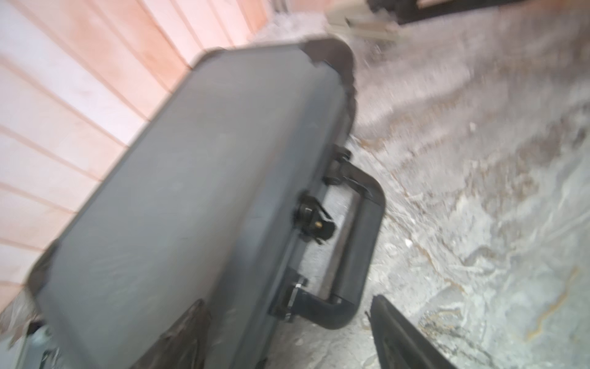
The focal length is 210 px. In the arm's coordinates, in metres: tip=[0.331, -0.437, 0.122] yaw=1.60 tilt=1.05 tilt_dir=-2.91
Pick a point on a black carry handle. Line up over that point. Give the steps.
Black carry handle: pixel (330, 313)
Going straight down, the gripper lands at: (324, 312)
Gap right in the image: about 0.004 m
Gap up in the image: about 0.000 m
Image right, in the arm's axes = (cos(yaw), sin(yaw)) = (cos(1.60), sin(1.60)) = (-0.029, 1.000)
Image up, in the arm's axes = (-sin(yaw), cos(yaw)) = (-1.000, -0.029)
Move = gap right * image right + gap up * image up = 0.004 * (-0.029, 1.000) + 0.000 * (-1.000, -0.029) = (0.000, 0.004) m
Target = tip + move = (0.331, -0.437) + (0.000, 0.004) = (0.331, -0.433) m
Length of the move = sqrt(0.000^2 + 0.004^2) = 0.004 m
Lined up already (within 0.02 m)? 0.004 < 0.02, so yes
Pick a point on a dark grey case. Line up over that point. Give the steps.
Dark grey case: pixel (167, 281)
Going straight down, the gripper lands at: (324, 312)
Gap right in the image: about -0.088 m
Gap up in the image: about 0.016 m
Image right, in the arm's axes = (cos(yaw), sin(yaw)) = (cos(1.60), sin(1.60)) = (-0.029, 1.000)
Image up, in the arm's axes = (-sin(yaw), cos(yaw)) = (-1.000, -0.029)
Move = gap right * image right + gap up * image up = -0.088 * (-0.029, 1.000) + 0.016 * (-1.000, -0.029) = (-0.013, -0.088) m
Target = tip + move = (0.331, -0.437) + (-0.013, -0.088) = (0.318, -0.525) m
Length of the move = sqrt((-0.013)^2 + (-0.088)^2) = 0.089 m
Lined up already (within 0.02 m)? 0.089 >= 0.02, so no
